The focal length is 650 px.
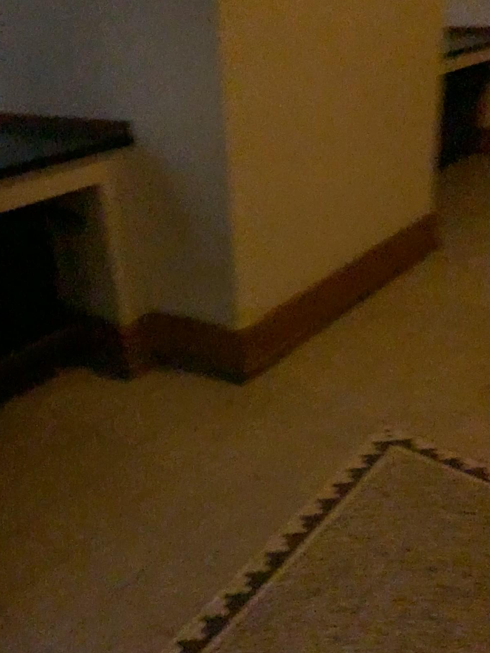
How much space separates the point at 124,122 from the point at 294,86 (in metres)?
0.63

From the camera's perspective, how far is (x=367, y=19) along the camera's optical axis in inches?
102

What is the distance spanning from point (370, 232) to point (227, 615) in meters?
1.97

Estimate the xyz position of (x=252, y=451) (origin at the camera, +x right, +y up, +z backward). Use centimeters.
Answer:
(2, -40, -213)

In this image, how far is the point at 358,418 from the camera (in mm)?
2252

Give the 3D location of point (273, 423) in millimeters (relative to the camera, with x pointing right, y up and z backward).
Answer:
(98, -334, -2250)

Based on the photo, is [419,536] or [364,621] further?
[419,536]

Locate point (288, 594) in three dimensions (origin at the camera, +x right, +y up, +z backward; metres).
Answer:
(0.11, -0.66, -1.64)

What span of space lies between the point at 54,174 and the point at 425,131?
199 cm

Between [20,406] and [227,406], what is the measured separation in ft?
2.52

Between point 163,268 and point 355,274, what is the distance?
988 millimetres

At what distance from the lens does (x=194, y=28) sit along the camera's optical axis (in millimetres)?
1968

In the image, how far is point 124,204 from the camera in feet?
7.84

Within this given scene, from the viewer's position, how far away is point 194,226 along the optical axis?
2323 mm

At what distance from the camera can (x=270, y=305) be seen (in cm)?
258

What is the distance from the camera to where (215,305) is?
7.97 feet

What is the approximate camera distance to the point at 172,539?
5.97 ft

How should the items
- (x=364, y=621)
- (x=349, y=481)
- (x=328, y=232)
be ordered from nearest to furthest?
(x=364, y=621)
(x=349, y=481)
(x=328, y=232)

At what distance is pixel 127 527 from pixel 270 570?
0.43 m

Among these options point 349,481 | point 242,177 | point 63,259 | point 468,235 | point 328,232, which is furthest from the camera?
point 468,235

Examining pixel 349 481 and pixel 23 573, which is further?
pixel 349 481

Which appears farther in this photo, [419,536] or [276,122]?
[276,122]

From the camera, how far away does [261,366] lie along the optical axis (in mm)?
2546
